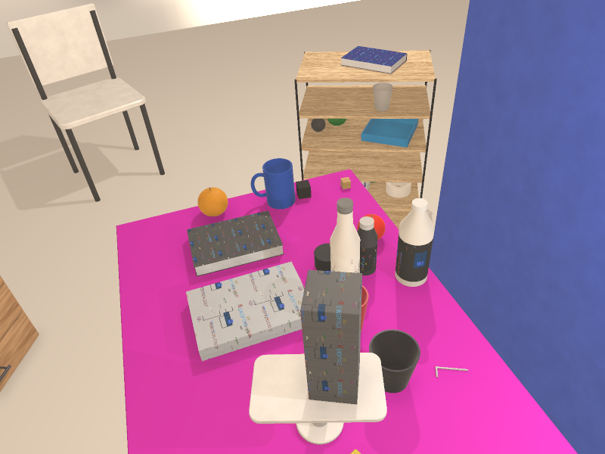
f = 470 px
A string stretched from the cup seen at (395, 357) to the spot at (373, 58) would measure 1.302 m.
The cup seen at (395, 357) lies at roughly 0.862 m from the camera.
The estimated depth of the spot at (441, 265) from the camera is 1.719 m.
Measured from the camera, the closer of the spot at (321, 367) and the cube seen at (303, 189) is the spot at (321, 367).
